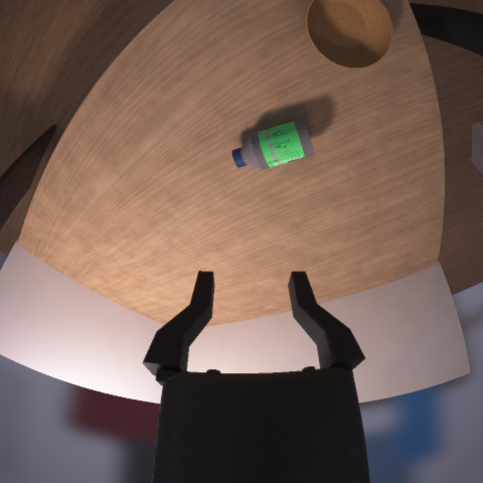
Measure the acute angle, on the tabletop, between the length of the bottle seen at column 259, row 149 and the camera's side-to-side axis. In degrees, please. approx. 23 degrees
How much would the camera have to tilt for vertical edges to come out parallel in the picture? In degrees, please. approx. 38 degrees
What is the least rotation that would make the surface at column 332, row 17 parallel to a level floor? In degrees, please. approx. 0 degrees
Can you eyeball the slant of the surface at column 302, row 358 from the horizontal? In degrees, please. approx. 90 degrees
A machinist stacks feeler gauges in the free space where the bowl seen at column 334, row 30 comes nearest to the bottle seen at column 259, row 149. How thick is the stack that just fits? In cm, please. approx. 9.6 cm
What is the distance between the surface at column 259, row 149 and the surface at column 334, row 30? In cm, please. approx. 20.5 cm
